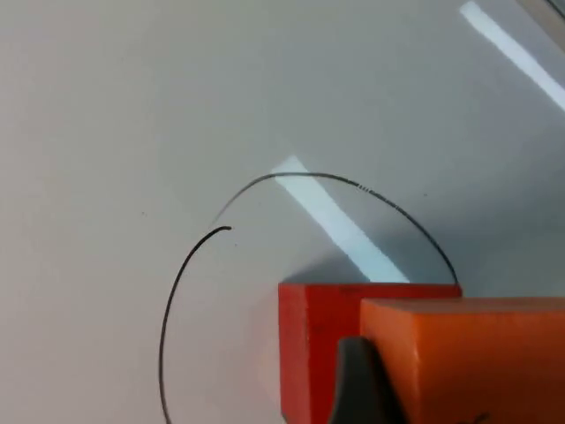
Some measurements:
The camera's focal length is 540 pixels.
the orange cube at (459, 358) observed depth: 9.1 centimeters.
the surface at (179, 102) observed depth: 22.0 centimeters.
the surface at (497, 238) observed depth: 23.6 centimeters.
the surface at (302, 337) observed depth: 16.9 centimeters.
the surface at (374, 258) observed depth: 22.4 centimeters.
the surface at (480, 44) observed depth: 24.8 centimeters.
